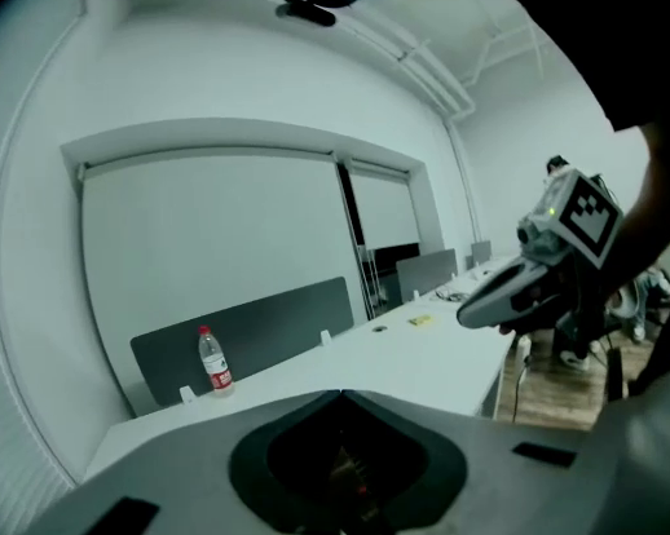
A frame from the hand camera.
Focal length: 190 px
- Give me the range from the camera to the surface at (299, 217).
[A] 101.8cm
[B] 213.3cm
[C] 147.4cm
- A
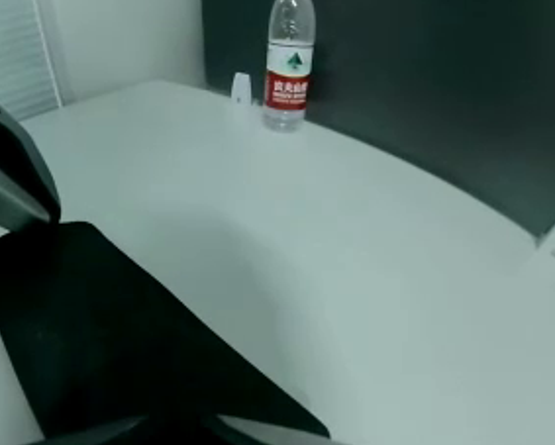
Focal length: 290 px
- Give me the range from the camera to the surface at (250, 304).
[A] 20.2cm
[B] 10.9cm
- A
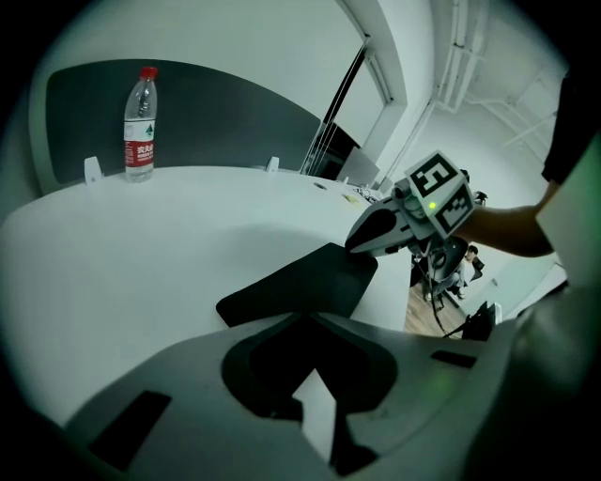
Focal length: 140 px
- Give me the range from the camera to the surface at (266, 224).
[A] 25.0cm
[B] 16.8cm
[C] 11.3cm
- A
